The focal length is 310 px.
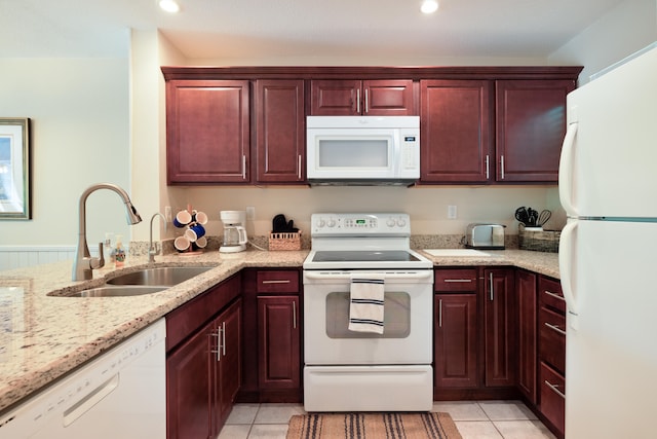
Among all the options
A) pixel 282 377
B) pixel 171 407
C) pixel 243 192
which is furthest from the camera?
pixel 243 192

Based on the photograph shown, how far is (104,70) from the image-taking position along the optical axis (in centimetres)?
259

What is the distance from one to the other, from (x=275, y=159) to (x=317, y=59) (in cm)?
97

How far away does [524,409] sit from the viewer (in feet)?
6.42

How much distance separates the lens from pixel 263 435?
68.9 inches

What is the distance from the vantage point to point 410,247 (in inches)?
101

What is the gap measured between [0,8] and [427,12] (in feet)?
8.75

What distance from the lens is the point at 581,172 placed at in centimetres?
124

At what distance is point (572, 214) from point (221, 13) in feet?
7.28

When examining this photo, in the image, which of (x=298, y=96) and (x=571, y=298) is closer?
(x=571, y=298)

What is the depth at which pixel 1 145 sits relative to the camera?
257cm

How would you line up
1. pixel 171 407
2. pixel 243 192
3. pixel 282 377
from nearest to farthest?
1. pixel 171 407
2. pixel 282 377
3. pixel 243 192

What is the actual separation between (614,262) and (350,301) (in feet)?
3.99

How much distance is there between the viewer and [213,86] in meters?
2.26

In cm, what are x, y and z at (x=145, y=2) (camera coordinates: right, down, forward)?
(-110, -130, 188)

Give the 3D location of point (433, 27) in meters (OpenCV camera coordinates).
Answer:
(0.72, -1.31, 2.14)

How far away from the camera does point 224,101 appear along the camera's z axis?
7.45 feet

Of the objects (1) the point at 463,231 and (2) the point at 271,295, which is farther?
(1) the point at 463,231

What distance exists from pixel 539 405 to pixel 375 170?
1.70m

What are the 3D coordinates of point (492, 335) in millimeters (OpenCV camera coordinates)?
(1043, 739, 2002)

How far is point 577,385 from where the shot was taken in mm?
1315

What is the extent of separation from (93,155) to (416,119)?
2594mm

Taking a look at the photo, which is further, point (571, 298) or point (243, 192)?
point (243, 192)
